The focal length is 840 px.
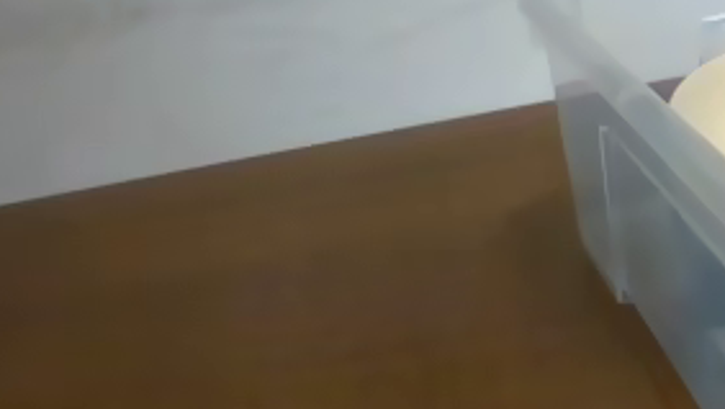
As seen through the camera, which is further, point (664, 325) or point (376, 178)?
point (376, 178)

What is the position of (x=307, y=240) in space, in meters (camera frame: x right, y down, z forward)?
(-0.033, 0.022, 0.509)

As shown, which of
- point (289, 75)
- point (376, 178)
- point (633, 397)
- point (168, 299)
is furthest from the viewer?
point (289, 75)

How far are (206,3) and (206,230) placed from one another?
162 millimetres

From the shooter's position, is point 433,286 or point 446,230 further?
point 446,230

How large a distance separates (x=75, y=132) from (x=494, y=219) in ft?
1.08

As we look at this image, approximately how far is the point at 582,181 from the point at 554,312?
0.07 meters

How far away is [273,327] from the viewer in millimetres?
435

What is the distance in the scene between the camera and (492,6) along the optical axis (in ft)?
1.95

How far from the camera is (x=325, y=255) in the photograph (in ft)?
1.60

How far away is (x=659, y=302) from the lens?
13.90 inches

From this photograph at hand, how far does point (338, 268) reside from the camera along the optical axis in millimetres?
474

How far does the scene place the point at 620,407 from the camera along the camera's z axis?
0.33 m

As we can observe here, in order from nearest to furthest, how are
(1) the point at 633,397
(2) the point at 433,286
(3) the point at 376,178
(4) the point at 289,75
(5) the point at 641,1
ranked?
(1) the point at 633,397
(5) the point at 641,1
(2) the point at 433,286
(3) the point at 376,178
(4) the point at 289,75

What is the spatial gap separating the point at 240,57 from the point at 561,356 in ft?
1.13

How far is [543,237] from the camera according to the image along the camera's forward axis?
1.504 ft

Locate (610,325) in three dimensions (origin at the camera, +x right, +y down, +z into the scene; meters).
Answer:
(0.116, 0.056, 0.382)

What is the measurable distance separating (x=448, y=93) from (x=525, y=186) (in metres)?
0.14

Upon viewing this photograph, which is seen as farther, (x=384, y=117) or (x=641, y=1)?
(x=384, y=117)

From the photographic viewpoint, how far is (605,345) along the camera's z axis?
1.213ft

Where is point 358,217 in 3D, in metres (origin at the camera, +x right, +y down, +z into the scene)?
(-0.002, 0.009, 0.522)

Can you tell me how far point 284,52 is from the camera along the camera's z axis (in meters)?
0.61

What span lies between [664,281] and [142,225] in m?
0.36
